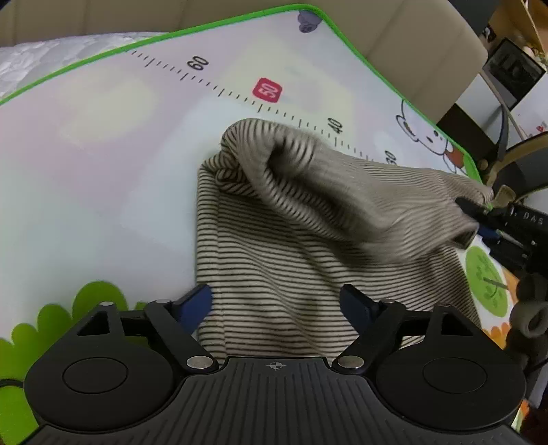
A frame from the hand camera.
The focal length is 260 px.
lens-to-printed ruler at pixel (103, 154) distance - 16 cm
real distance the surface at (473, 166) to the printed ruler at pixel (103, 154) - 76 cm
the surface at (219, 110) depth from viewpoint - 24 cm
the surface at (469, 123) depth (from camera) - 67 cm
